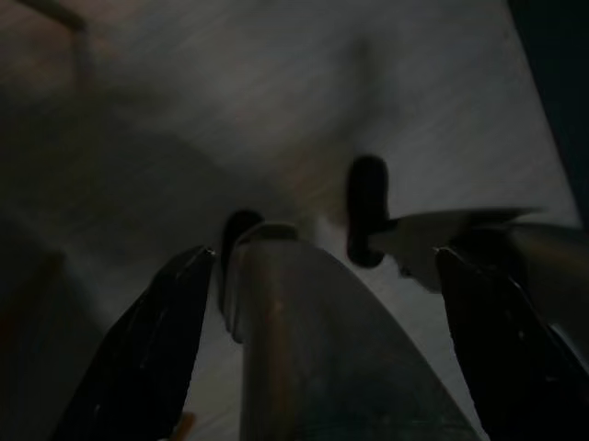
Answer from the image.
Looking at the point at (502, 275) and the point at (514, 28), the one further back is the point at (514, 28).
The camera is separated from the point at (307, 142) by 60 cm.
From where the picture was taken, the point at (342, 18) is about 59 cm away.
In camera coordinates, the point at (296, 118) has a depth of 59 cm.
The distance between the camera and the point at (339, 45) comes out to 59 cm.
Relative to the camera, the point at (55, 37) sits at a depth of 52 cm.
